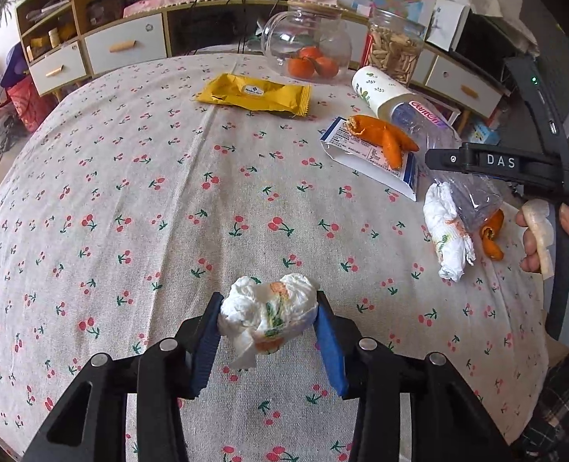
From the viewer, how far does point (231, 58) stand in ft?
1.092

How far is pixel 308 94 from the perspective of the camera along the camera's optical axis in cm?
25.3

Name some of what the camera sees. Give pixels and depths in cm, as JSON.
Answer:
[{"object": "blue-white packet", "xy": [367, 169], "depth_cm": 20.9}, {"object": "cherry-print tablecloth", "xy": [155, 216], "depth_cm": 15.9}, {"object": "yellow wrapper", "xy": [253, 96], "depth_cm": 25.1}, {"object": "crumpled white tissue", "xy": [273, 319], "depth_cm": 9.4}]

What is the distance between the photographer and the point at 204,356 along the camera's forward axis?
7.5 centimetres

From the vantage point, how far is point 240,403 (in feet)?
0.344

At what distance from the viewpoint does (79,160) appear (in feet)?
0.605

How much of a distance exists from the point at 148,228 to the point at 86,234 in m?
0.060

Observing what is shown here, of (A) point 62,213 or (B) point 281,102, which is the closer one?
(A) point 62,213

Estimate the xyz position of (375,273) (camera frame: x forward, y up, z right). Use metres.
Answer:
(0.161, -0.029, 0.065)

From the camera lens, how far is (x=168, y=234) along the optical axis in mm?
153

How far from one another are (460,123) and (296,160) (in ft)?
4.218

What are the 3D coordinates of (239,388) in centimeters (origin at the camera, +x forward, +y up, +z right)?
(11.0, -8.6, -2.3)

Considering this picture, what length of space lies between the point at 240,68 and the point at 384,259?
13.36 inches

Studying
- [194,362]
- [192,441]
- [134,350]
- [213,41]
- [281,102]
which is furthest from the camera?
[213,41]

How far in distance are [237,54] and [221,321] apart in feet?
1.456

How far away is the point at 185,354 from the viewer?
2.71 inches

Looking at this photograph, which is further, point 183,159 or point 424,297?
point 183,159

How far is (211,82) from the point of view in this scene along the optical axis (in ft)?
0.818
